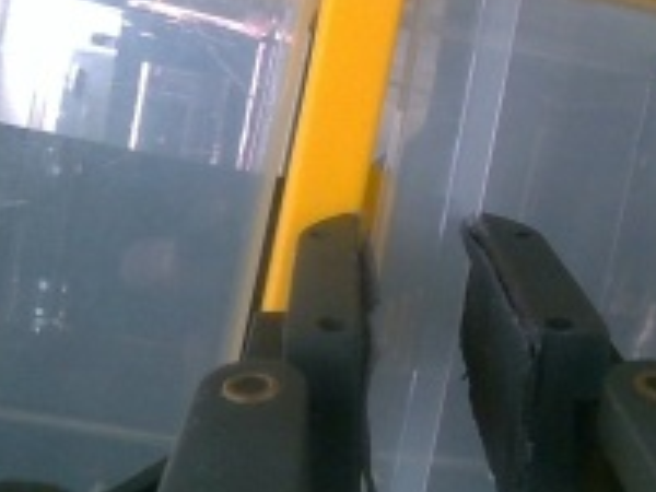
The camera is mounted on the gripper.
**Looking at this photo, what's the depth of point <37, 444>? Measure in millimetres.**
Approx. 142 mm.

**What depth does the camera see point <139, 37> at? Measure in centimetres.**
Approx. 12.2 cm.

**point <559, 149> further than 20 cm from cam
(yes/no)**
No.

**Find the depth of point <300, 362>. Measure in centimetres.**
Approx. 7.2 cm.

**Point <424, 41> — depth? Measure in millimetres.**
Approx. 94 mm.

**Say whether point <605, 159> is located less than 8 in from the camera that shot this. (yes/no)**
Yes.

